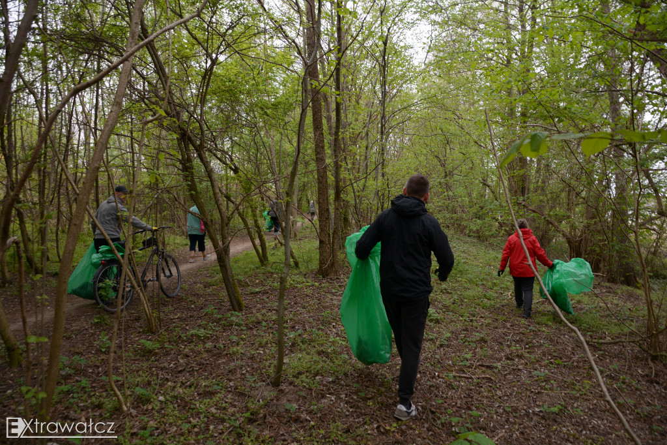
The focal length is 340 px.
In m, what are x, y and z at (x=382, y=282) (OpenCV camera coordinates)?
(0.42, 0.51, 2.87)

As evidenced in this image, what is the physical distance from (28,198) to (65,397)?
4.42 m

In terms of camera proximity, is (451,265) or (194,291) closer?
(451,265)

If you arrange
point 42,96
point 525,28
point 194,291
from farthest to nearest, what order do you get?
1. point 525,28
2. point 194,291
3. point 42,96

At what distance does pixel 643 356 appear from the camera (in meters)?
4.04

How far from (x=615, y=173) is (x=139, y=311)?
7831 mm

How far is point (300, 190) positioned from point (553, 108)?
37.1ft

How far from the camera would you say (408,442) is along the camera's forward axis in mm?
2559

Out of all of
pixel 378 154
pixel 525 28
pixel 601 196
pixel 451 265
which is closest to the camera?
pixel 451 265

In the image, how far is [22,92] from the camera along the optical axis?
461cm

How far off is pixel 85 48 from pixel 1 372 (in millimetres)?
3162

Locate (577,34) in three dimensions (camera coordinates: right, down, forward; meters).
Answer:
(3.17, -2.44, 4.38)

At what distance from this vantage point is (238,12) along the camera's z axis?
426cm

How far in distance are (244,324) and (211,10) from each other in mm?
3892

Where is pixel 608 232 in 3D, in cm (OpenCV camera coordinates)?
(508, 19, 625)

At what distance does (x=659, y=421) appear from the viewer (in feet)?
9.87

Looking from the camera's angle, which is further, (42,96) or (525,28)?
(525,28)

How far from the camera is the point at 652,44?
3.06m

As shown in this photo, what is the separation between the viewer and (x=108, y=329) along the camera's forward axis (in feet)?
13.6

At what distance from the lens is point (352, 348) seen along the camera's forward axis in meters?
3.18

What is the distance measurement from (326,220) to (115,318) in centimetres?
416

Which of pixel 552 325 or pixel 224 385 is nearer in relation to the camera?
pixel 224 385

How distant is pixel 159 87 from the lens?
470cm
